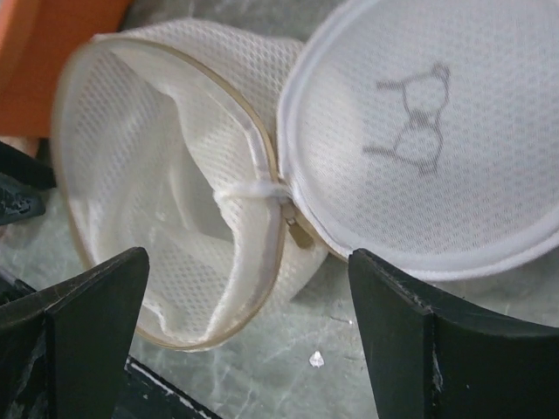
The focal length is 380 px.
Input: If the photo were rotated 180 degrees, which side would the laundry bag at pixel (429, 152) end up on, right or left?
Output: left
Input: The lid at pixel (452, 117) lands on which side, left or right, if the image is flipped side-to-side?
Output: left
